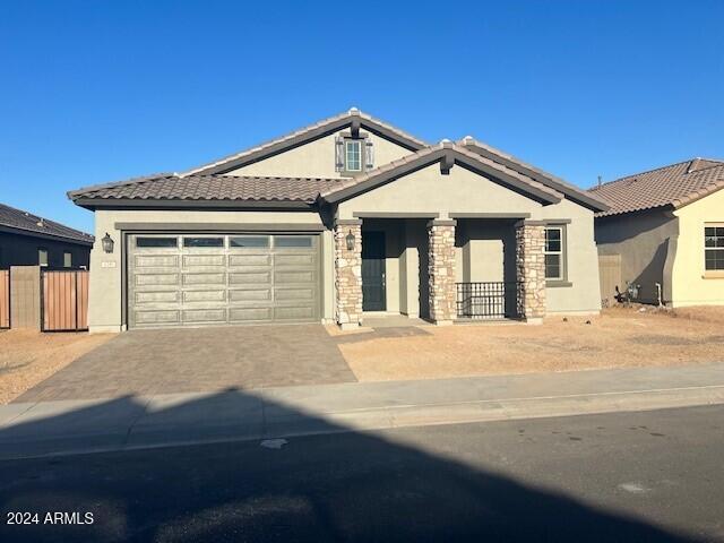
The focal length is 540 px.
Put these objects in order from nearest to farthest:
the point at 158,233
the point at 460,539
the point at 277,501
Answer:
the point at 460,539 → the point at 277,501 → the point at 158,233

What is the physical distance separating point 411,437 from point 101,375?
6.04 metres

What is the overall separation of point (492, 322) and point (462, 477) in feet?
35.1

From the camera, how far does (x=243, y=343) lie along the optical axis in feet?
40.9

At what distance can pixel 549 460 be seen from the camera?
5.49 meters

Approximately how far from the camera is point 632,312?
18562 millimetres

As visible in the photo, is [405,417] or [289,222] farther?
[289,222]

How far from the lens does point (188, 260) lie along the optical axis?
49.1 feet

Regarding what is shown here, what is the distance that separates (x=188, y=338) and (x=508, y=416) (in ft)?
28.1

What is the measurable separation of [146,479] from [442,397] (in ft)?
13.6

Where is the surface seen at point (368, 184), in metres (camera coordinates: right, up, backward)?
(0.16, 2.27, -14.27)

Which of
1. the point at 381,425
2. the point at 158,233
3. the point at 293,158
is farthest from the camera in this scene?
the point at 293,158

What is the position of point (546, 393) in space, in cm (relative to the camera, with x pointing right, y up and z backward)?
(272, -179, -802)

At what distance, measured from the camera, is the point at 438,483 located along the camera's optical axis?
496 cm

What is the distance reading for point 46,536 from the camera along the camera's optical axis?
158 inches

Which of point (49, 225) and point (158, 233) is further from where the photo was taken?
point (49, 225)

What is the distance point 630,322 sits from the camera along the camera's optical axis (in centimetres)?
1571

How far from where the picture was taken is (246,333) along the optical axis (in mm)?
13969

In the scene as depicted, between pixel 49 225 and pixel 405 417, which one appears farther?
pixel 49 225

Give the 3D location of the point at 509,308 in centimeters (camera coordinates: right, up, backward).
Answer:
(459, -114, -1695)

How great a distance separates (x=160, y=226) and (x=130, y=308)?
2.35 meters

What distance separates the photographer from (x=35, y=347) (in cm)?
1251

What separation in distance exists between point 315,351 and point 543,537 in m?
7.97
